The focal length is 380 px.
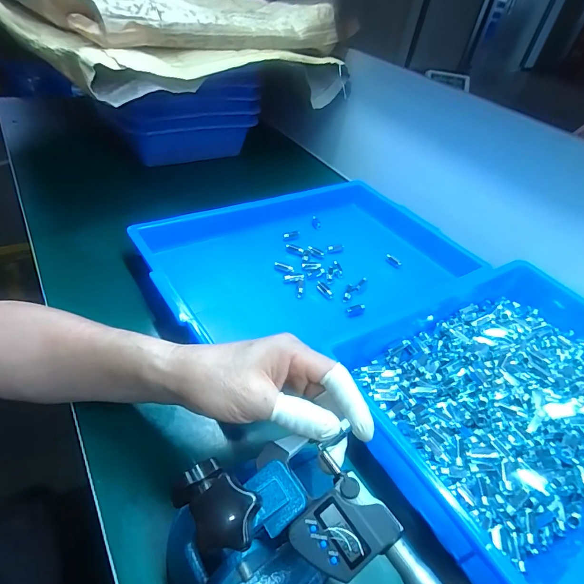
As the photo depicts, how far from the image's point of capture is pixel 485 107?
0.53 meters

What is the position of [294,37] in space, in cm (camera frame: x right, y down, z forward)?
(0.3, -39.2, 58.8)

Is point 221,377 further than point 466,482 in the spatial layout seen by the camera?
No

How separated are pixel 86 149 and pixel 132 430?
25.39 inches

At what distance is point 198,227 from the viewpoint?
54.3 cm

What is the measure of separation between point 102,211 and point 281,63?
35.7 cm

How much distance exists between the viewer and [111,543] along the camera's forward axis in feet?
0.92

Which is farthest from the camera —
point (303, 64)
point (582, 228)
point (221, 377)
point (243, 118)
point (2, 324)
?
point (243, 118)

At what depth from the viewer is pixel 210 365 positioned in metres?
0.27

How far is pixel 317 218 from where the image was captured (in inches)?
25.24

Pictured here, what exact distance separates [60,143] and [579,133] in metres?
0.87

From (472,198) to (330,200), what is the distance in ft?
0.75

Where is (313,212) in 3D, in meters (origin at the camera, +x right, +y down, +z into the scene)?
(0.036, -0.137, 0.656)

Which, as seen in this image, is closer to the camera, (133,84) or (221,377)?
(221,377)

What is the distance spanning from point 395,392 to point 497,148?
388 millimetres

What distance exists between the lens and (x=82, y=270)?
53.0cm

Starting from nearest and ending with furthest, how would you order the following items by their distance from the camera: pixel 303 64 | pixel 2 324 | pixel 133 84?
pixel 2 324 → pixel 133 84 → pixel 303 64

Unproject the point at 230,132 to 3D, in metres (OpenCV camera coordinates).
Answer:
(-0.119, -0.311, 0.743)

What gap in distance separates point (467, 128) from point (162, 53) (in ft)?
1.43

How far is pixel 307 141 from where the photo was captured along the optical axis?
79.9cm

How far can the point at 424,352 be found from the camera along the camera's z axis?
442 mm

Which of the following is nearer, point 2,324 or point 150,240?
point 2,324

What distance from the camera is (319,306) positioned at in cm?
49.5
